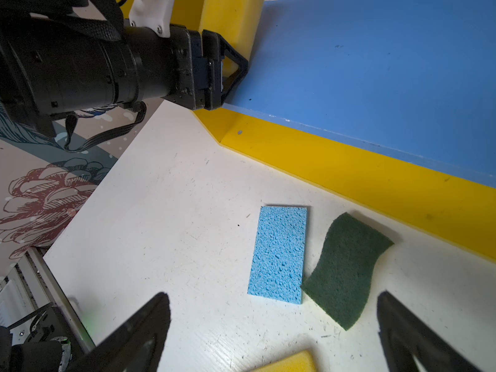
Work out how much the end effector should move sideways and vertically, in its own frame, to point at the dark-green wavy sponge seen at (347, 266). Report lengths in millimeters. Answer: Go 88 mm to the right and 108 mm down.
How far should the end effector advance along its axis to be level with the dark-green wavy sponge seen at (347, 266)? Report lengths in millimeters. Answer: Something like 122 mm.
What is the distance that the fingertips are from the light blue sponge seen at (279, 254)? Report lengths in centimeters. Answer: About 20.3 cm.
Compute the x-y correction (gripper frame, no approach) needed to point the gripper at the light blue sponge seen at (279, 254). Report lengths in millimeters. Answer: The sideways and vertical offset from the gripper's axis to the light blue sponge seen at (279, 254) is 7 mm to the right and 126 mm down.
